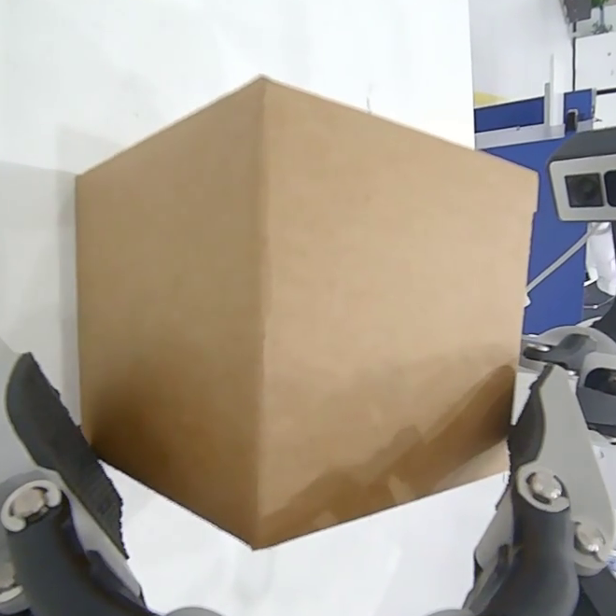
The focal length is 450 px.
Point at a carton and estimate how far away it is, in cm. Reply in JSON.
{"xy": [290, 306], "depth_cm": 8.4}
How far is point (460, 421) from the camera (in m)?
0.119
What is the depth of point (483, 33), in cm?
332.8
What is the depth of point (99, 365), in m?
0.119
